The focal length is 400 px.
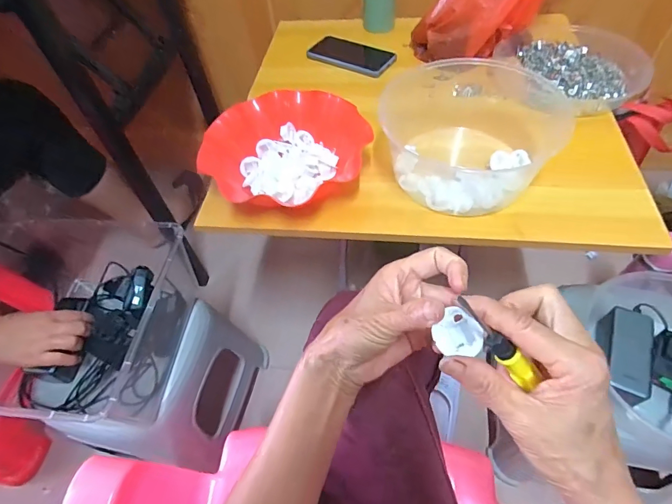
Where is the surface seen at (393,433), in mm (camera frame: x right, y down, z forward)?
(55, 175, 384)

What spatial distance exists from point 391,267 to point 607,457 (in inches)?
6.58

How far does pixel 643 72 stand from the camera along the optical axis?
62.3 cm

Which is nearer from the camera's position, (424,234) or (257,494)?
(257,494)

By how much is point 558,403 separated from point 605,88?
2.090 ft

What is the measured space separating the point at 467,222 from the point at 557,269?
71.5 centimetres

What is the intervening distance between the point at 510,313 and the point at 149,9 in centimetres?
93.8

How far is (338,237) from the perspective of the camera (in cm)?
51.9

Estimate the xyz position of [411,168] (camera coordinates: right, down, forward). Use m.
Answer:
(0.105, -0.118, 0.556)

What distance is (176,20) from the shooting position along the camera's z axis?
889 mm

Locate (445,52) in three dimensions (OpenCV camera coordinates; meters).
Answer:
(0.192, -0.352, 0.699)

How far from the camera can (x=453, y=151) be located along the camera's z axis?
58.6cm

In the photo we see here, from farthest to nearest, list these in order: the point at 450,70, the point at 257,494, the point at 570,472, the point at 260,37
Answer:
the point at 260,37, the point at 450,70, the point at 257,494, the point at 570,472

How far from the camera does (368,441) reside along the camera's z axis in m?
0.383

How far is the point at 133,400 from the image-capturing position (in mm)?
609

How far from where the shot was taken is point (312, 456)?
294 mm

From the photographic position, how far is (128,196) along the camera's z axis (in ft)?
3.507

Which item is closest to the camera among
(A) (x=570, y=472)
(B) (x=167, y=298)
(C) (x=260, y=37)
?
(A) (x=570, y=472)

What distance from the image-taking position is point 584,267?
3.415 feet

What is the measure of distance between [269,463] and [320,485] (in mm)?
44

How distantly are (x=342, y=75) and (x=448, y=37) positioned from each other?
0.194 metres

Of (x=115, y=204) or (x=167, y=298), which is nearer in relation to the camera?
(x=167, y=298)

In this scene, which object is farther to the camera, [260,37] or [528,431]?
[260,37]
